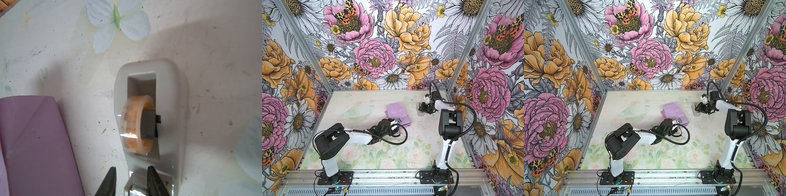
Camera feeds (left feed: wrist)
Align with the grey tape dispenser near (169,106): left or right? Right
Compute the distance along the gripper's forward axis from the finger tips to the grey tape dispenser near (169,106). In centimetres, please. 0.6 centimetres
